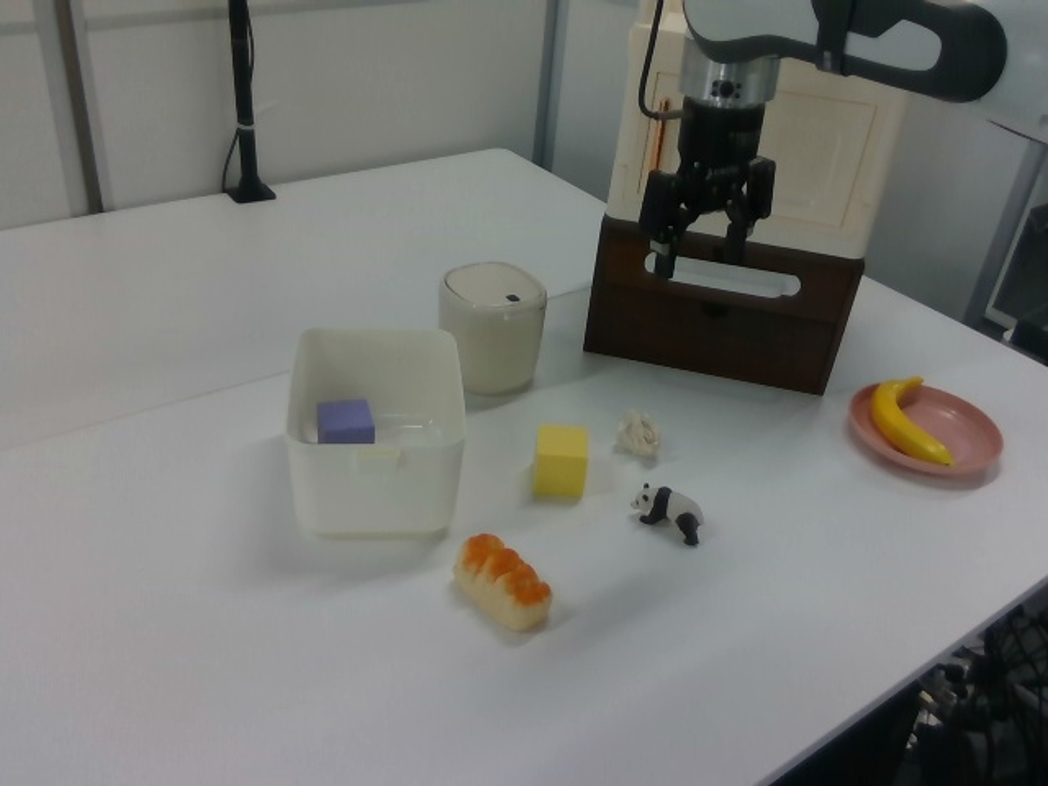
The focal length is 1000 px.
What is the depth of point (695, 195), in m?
0.941
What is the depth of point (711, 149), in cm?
90.9
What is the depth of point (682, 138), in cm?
93.0
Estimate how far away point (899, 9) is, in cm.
65.1
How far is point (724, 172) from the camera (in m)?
0.948
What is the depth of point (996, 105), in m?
0.647
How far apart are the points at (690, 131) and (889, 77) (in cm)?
26.4
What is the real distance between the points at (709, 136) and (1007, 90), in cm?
30.5
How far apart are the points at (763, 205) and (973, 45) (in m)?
0.372
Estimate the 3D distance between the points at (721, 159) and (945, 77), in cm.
28.3
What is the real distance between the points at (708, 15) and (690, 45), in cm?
14.2
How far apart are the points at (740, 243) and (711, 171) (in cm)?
9.8
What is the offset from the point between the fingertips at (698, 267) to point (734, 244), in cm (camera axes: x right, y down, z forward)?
3.8, -2.5, 1.1
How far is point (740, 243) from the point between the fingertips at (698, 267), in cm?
5.0
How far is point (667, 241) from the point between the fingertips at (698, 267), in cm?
6.6
